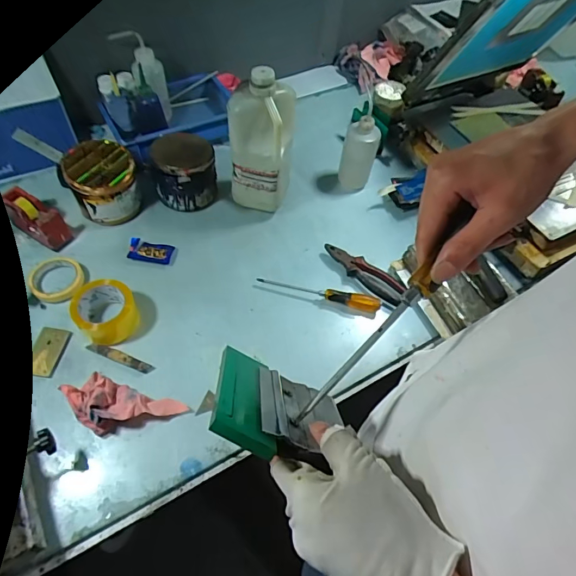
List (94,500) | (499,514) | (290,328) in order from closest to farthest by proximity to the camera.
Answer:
(499,514) → (94,500) → (290,328)

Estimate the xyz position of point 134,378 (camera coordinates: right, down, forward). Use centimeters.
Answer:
(-26.2, 15.5, 72.0)

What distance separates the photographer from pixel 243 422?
301 millimetres

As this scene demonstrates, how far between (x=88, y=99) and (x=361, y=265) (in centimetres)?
82.0

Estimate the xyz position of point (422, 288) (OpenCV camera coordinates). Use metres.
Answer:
(0.105, 0.000, 0.330)

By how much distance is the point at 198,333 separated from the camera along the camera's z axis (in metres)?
0.778

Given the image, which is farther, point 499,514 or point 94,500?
point 94,500

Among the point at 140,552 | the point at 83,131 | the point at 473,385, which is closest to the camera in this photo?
the point at 473,385

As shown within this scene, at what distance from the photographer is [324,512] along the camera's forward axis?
26.5cm

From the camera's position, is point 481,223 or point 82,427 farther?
point 82,427

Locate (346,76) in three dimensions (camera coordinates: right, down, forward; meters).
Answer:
(0.178, -0.647, 1.284)

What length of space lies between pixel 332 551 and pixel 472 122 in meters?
1.055

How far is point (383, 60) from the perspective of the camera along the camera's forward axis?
128.7cm

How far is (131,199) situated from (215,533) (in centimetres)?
100.6

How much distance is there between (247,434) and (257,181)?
0.657m

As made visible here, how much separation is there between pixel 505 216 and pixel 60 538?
684 millimetres

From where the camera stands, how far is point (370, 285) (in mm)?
837

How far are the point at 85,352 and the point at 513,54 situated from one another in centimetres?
113.6

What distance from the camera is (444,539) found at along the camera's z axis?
0.862ft

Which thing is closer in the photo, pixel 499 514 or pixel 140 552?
pixel 499 514

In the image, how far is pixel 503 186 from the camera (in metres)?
0.293

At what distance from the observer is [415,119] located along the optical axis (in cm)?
122.9

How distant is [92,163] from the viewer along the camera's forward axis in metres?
0.873
